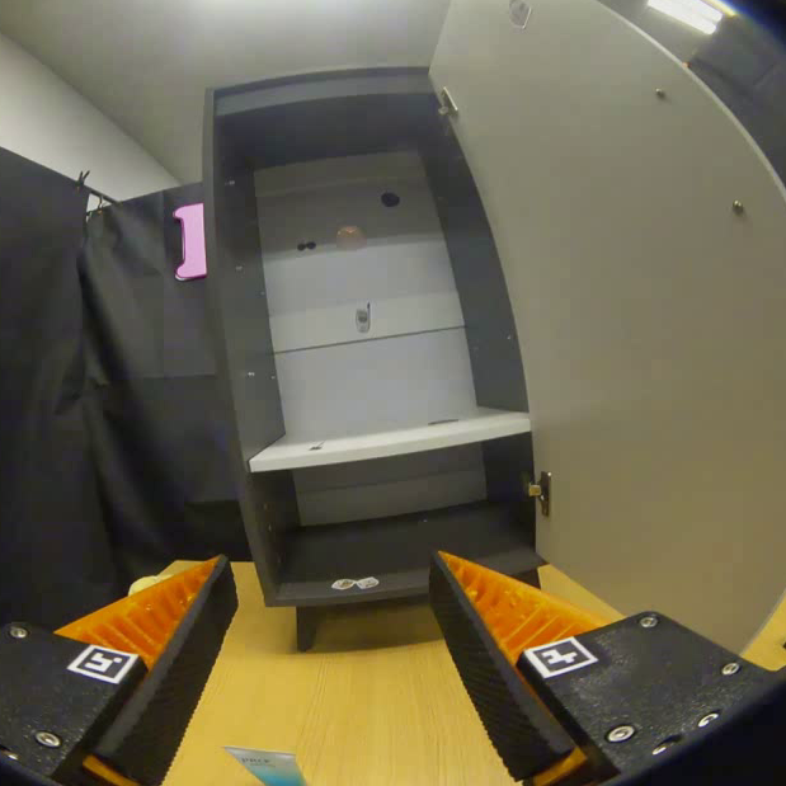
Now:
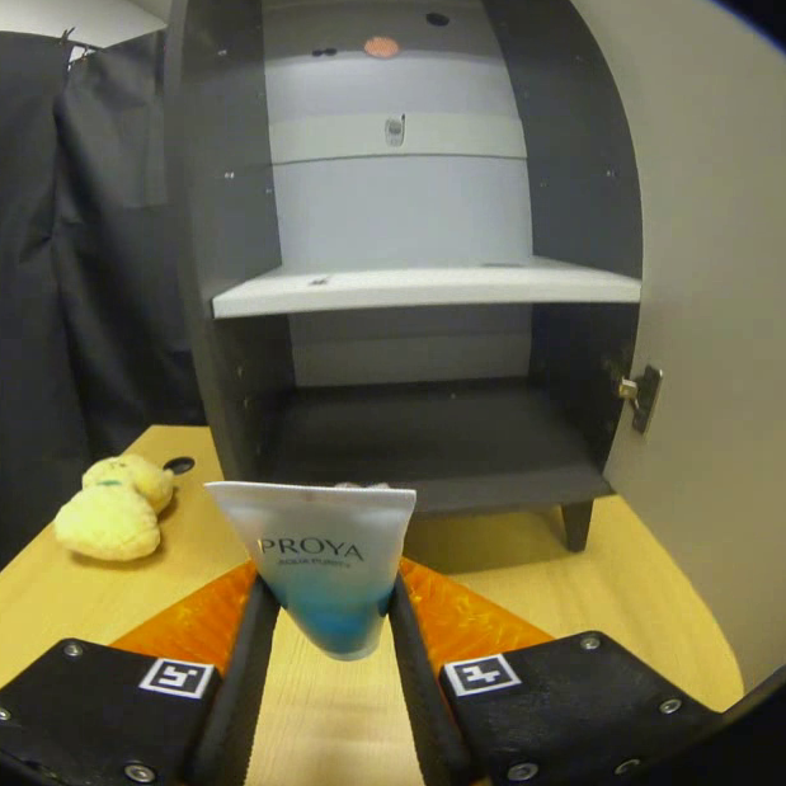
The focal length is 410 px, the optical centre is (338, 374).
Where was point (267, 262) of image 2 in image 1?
[277, 433]
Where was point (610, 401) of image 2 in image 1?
[529, 502]
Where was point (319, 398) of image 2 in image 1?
[320, 532]
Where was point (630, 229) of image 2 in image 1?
[519, 377]
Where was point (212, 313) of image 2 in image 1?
[249, 469]
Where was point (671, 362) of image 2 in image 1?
[555, 465]
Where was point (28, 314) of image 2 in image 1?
[64, 458]
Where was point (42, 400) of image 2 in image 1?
[76, 533]
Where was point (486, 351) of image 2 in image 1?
[449, 484]
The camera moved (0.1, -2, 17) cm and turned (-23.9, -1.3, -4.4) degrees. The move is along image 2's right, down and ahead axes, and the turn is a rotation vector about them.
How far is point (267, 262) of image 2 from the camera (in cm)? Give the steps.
In image 1: (277, 433)
Lens distortion: too large to triangulate
Depth: about 44.3 cm
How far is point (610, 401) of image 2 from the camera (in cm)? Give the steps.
In image 1: (529, 502)
Lens distortion: too large to triangulate
Depth: about 32.0 cm
